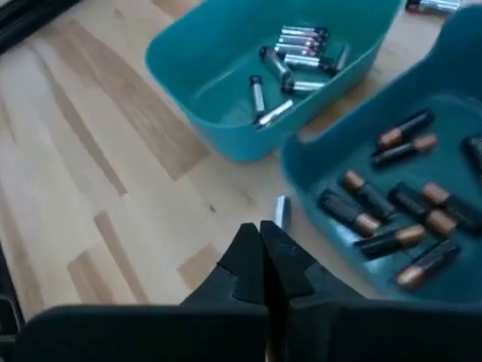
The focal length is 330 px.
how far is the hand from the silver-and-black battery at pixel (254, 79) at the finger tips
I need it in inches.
The gap between the jaw tips and the silver-and-black battery at pixel (254, 79) is about 10.5 in.
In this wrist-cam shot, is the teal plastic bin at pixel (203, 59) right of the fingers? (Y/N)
N
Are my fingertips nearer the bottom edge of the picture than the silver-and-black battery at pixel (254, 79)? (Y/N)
Y.
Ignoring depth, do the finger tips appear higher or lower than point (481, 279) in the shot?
In the shot, the finger tips appear higher than point (481, 279).
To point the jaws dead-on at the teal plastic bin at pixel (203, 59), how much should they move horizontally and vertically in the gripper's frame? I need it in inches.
To center the teal plastic bin at pixel (203, 59) on the tool axis, the gripper moves 1.1 in to the left and 2.2 in up.
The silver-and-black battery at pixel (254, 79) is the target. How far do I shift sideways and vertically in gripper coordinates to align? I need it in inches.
Aligning the claw with the silver-and-black battery at pixel (254, 79) in the tool frame takes 1.1 in to the right and 1.4 in up.
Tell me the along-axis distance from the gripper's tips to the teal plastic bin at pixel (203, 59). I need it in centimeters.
In the pointing direction, the distance still to close between the jaws and the teal plastic bin at pixel (203, 59) is 28.0 cm.
